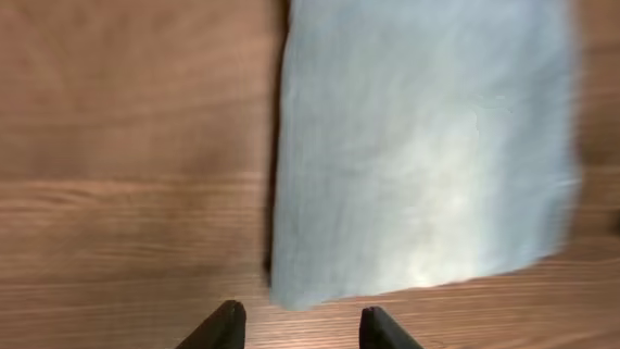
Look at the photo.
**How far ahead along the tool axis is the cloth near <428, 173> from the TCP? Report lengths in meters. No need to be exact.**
Moving straight along its axis, the tool tip reaches the level of the cloth near <428, 173> after 0.21 meters.

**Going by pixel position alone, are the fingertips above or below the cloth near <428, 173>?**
In the shot, the fingertips are below the cloth near <428, 173>.

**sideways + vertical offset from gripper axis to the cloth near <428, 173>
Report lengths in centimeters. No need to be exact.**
In gripper coordinates, pointing the fingers straight at the cloth near <428, 173> calls for a shift of 11 centimeters right and 5 centimeters down.

